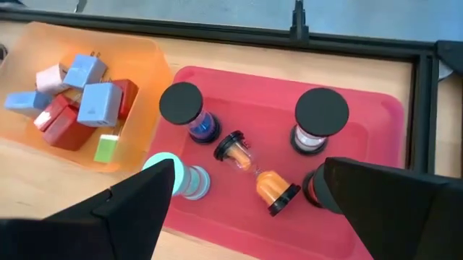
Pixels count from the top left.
You're trying to reach the red tray near column 376, row 108. Move left or right?
right
How far ahead of the fingertips, along the gripper's axis, is the red tray near column 376, row 108?
about 15.6 cm
